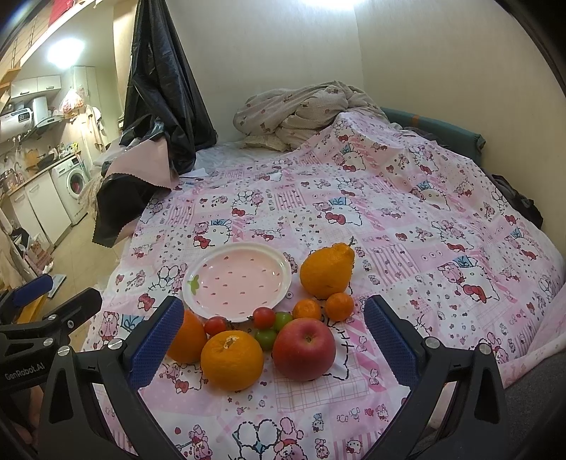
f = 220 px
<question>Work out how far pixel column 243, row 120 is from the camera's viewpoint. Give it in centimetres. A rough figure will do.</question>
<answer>118cm.</answer>
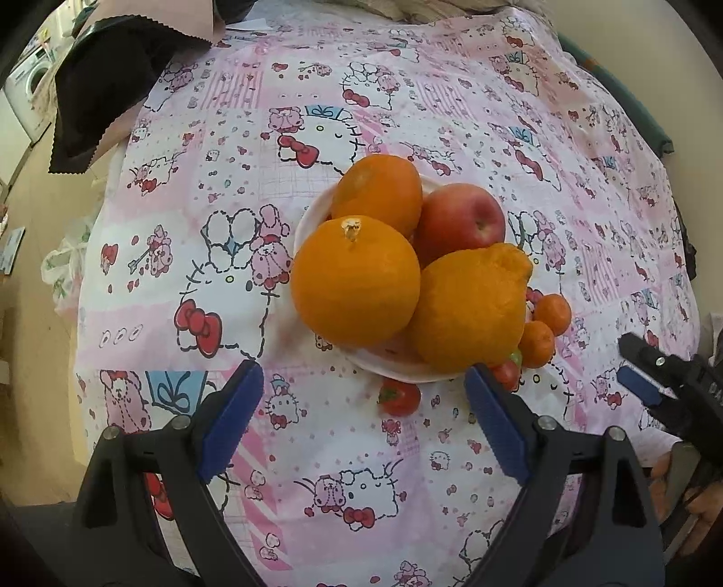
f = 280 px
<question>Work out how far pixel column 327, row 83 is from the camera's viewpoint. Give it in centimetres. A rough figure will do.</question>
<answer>33cm.</answer>
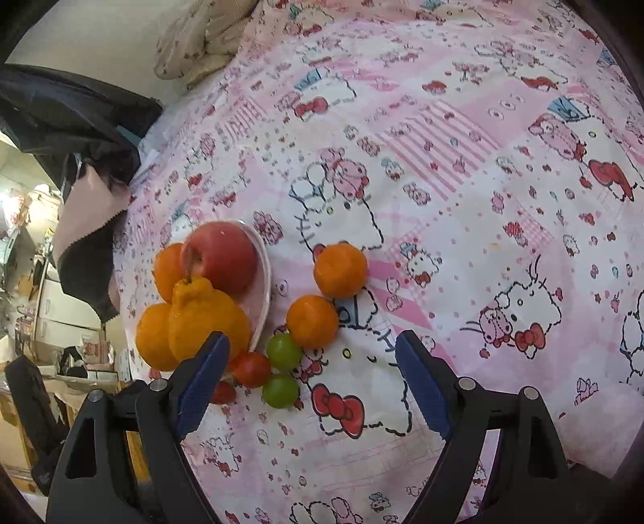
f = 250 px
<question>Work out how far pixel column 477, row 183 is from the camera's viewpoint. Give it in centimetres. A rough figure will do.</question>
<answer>16cm.</answer>
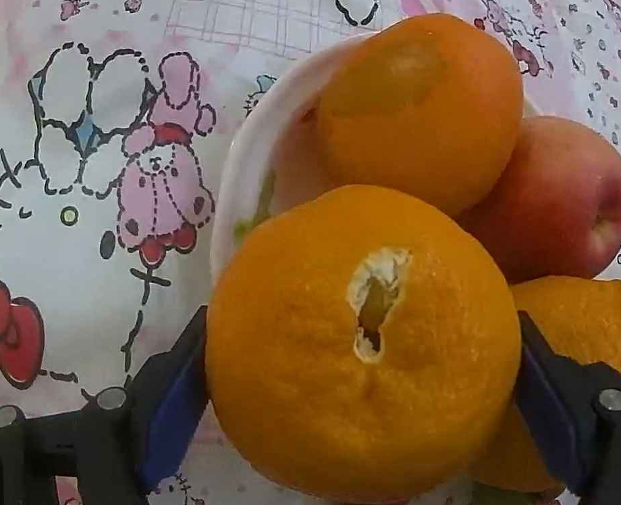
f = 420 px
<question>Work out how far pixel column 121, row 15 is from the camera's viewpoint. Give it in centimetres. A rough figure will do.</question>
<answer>14cm.</answer>
